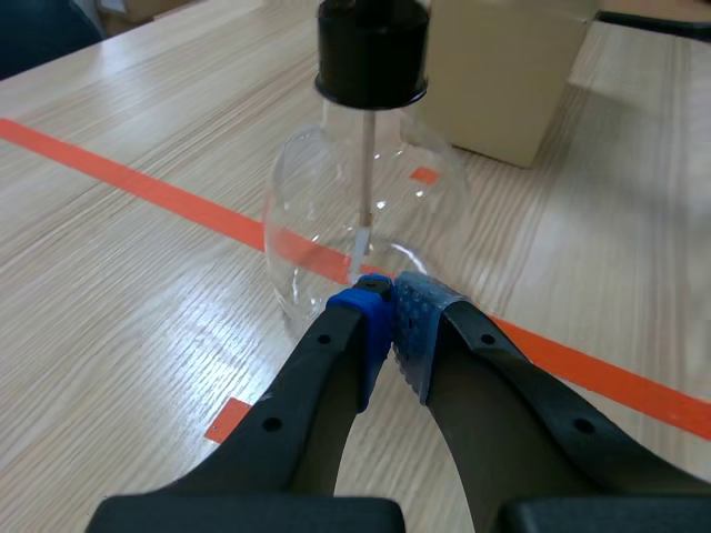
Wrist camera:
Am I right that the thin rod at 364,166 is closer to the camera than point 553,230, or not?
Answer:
yes
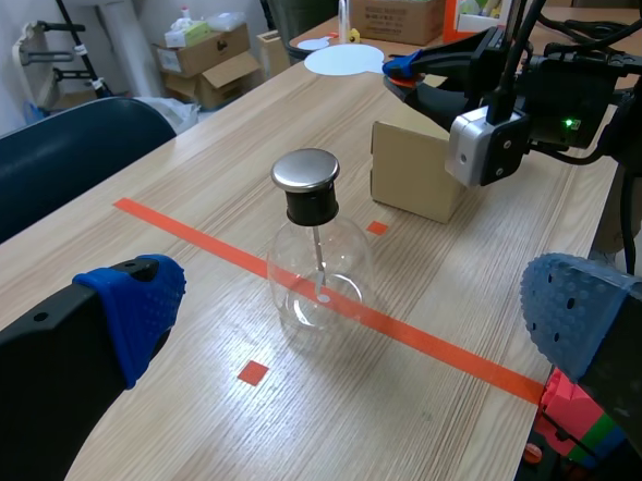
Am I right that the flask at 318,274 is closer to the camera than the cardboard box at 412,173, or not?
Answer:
yes
